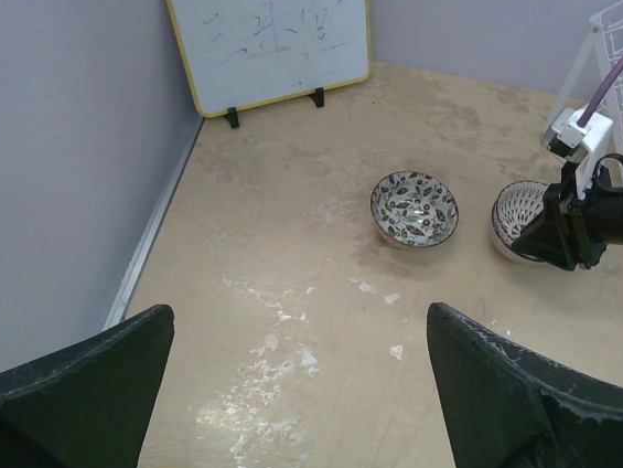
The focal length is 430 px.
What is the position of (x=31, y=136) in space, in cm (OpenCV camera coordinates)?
(-25.1, -8.8, 38.9)

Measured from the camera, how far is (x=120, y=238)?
559 mm

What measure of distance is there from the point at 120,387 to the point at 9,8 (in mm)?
372

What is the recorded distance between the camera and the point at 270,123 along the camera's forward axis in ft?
2.273

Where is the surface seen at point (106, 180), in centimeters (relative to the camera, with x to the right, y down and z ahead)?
(-24.2, -6.3, 51.2)

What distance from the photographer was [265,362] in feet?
1.673

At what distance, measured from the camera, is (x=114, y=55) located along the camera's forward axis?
488mm

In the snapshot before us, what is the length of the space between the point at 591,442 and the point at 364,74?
73.7cm

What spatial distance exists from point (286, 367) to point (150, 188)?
12.56 inches

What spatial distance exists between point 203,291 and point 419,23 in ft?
1.829

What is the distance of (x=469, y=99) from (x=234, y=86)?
0.403 metres

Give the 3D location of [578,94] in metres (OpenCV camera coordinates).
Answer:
(0.483, -0.253, 0.759)

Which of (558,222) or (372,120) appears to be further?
(372,120)

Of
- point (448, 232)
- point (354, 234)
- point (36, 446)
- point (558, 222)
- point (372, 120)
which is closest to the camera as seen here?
point (36, 446)

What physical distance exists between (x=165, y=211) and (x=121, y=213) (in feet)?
0.231

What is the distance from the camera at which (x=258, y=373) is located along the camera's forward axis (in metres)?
0.503

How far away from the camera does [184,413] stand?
0.479 meters

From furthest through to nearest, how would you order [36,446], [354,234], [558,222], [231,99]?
[231,99] > [354,234] > [558,222] > [36,446]

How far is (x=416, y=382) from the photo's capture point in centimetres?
50.7

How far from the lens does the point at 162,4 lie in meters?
0.573

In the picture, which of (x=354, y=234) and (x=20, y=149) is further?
(x=354, y=234)

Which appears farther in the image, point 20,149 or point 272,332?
point 272,332

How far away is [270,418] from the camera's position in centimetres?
48.0
